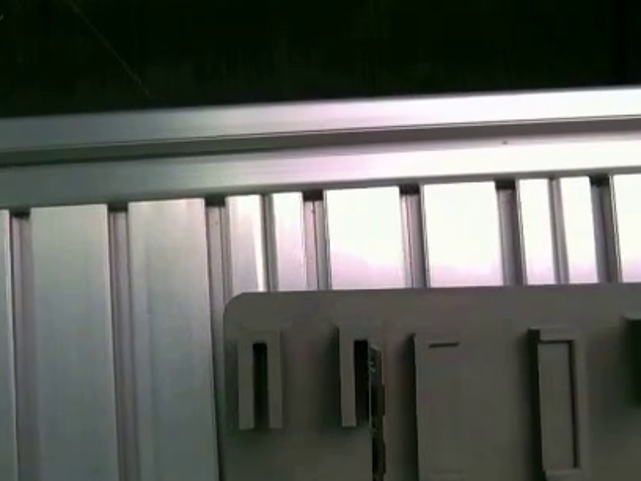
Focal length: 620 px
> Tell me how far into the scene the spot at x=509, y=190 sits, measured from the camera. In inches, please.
10.2 inches
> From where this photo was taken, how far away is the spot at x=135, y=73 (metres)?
1.117 metres
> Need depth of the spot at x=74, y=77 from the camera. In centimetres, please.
111.7 centimetres
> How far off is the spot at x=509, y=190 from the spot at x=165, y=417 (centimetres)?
16.8 centimetres
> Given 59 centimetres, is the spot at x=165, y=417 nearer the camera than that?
yep
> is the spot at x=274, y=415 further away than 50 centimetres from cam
nope
